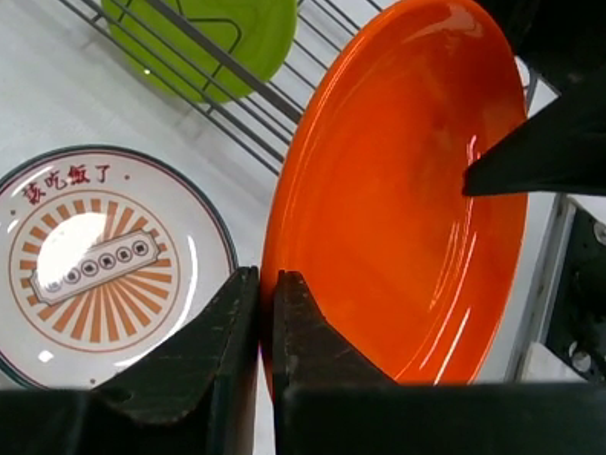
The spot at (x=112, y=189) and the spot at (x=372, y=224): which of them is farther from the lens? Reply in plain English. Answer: Farther: the spot at (x=112, y=189)
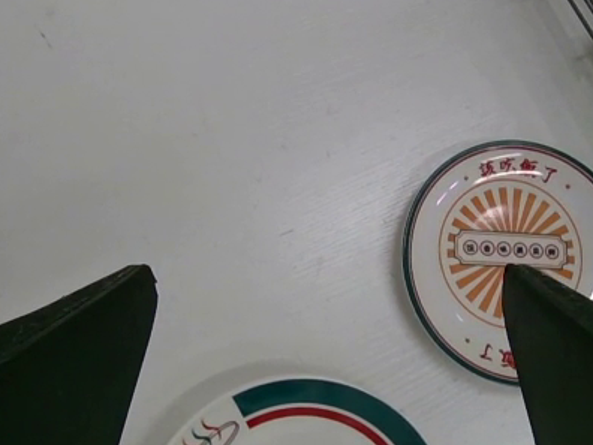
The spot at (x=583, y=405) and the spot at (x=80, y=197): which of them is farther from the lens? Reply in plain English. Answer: Farther: the spot at (x=80, y=197)
